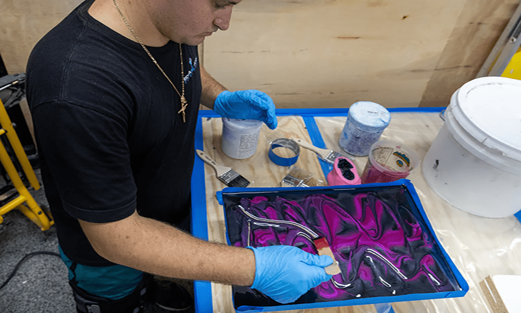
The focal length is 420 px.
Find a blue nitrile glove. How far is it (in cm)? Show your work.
Pixel: (287, 272)
Opposite edges: (255, 272), (331, 276)
Size in the image = sqrt((331 - 255)^2 + (276 - 272)^2) = 76 px
Physical size ≈ 14.2 cm
Distance = focal length * physical size / size in the image = 420 * 14.2 / 76 = 78.5 cm
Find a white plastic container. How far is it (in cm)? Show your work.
Pixel: (363, 127)
Opposite edges: (347, 152), (378, 104)
Size in the image = sqrt((378 - 347)^2 + (152 - 104)^2) = 57 px
Physical size ≈ 15.2 cm
Distance = focal length * physical size / size in the image = 420 * 15.2 / 57 = 112.0 cm
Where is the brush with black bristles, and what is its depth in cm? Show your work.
Pixel: (321, 151)
Opposite edges: (291, 138), (351, 159)
Size in the image = sqrt((351 - 291)^2 + (159 - 138)^2) = 64 px
Physical size ≈ 17.2 cm
Distance = focal length * physical size / size in the image = 420 * 17.2 / 64 = 112.9 cm
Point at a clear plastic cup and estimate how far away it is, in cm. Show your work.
Pixel: (389, 162)
Opposite edges: (362, 172), (417, 153)
Size in the image = sqrt((417 - 362)^2 + (172 - 153)^2) = 58 px
Physical size ≈ 14.9 cm
Distance = focal length * physical size / size in the image = 420 * 14.9 / 58 = 107.9 cm
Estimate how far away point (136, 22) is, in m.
0.723
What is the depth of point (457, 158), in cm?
99.5
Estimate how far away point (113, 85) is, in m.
0.682
